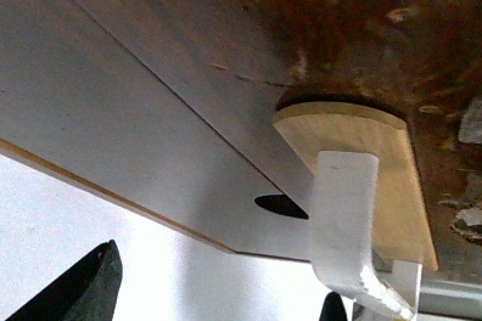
> Q: lateral offset of the handle near column 343, row 224 from the end effector's fingertips. Reply in plain English.
Estimate: 8 mm to the right.
> Along the line the hand is pointing, how far ahead of the fingertips does the handle near column 343, row 224 lie? Reply in plain English.
5 mm along the approach axis.
